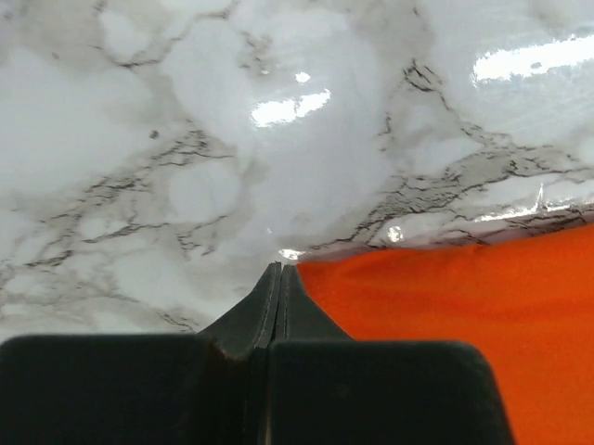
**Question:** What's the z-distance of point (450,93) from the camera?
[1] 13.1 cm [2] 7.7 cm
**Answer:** 1

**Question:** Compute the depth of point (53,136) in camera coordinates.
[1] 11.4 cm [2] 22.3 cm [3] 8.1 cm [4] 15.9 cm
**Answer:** 4

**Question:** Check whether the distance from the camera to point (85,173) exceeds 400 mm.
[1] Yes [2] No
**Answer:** 2

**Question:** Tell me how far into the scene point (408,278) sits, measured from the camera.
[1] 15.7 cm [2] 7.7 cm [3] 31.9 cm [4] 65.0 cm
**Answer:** 1

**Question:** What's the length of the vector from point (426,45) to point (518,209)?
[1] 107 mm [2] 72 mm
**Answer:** 2

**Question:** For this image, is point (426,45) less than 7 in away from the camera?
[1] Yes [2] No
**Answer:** 1

